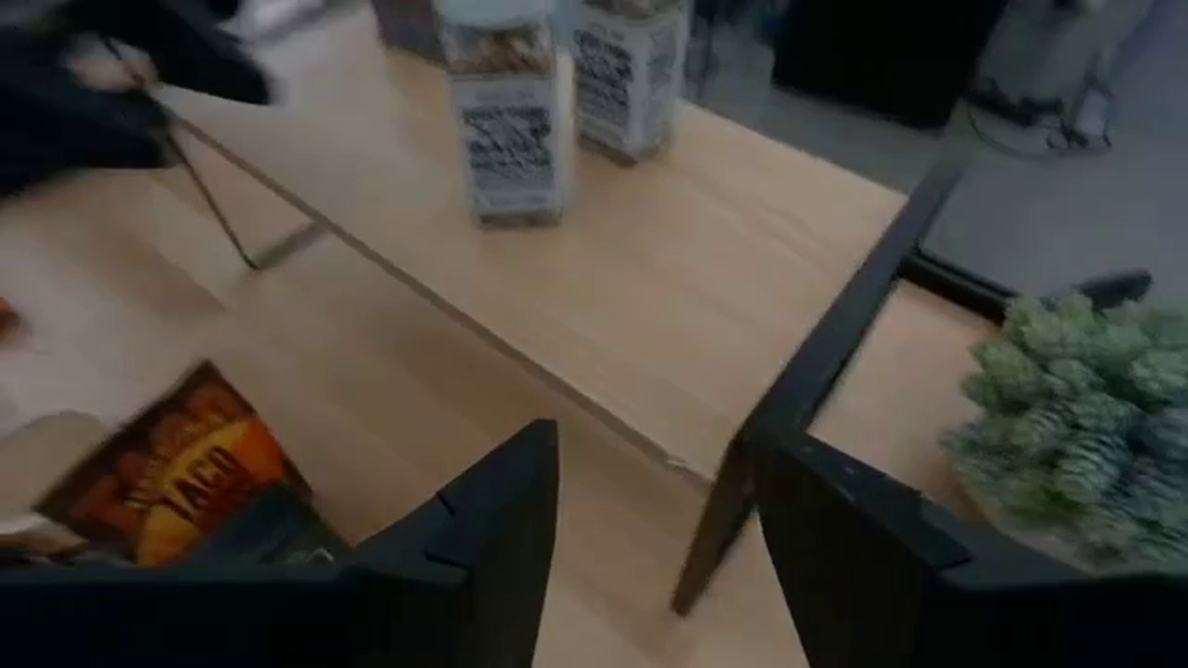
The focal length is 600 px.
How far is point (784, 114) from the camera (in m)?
2.079
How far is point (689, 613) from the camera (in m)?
0.318
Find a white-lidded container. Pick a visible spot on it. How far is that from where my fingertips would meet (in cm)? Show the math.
Where the fingertips would meet: at (656, 439), depth ≈ 10.9 cm
White-lidded container: at (496, 34), depth ≈ 21.7 cm
Ahead = object depth - fingertip depth = 21.7 - 10.9 = 10.8 cm
Right of the fingertips ≈ -4.7 cm
Down from the fingertips ≈ -12.8 cm
Distance = √(ahead² + right² + down²) = √(10.8² + (-4.7)² + (-12.8)²) = 17.4 cm
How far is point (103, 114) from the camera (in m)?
0.180
